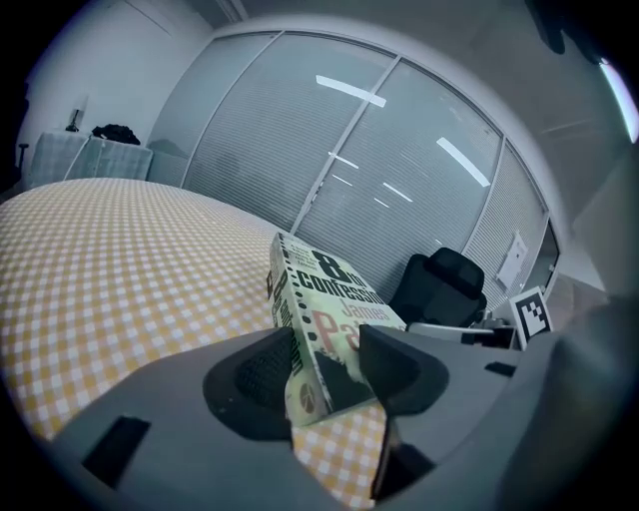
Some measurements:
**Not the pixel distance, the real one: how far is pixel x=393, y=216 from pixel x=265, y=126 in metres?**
1.040 metres.

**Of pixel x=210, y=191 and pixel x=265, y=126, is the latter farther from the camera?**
No.

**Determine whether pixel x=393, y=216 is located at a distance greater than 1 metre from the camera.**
No.

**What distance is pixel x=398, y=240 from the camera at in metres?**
0.882 metres.

